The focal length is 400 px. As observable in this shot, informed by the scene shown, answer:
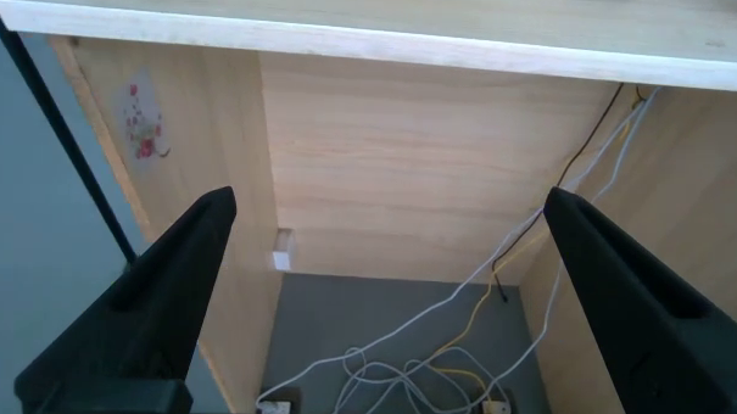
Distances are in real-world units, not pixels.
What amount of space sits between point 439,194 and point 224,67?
0.572 meters

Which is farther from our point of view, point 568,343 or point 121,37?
point 568,343

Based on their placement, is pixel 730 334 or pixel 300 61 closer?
pixel 730 334

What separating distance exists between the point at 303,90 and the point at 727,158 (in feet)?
2.275

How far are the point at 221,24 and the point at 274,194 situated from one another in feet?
2.402

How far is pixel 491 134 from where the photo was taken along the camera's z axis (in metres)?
0.841

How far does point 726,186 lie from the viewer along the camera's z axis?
605 mm

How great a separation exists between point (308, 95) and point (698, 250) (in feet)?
2.332

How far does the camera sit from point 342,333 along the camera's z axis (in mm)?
1070

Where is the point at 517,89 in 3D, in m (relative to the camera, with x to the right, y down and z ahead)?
(0.284, -0.222, 0.770)

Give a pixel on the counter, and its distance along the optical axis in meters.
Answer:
(339, 33), 0.242 meters

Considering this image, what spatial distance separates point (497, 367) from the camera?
3.460ft

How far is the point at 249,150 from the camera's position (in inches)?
27.76

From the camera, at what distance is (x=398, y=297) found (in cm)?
114.8

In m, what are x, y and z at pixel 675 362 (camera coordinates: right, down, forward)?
(0.059, 0.030, 0.077)

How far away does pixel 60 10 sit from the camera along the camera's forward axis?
24.2 cm

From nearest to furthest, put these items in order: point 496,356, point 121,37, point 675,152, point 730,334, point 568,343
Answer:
point 730,334 → point 121,37 → point 675,152 → point 568,343 → point 496,356

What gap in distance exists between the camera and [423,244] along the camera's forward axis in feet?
3.579
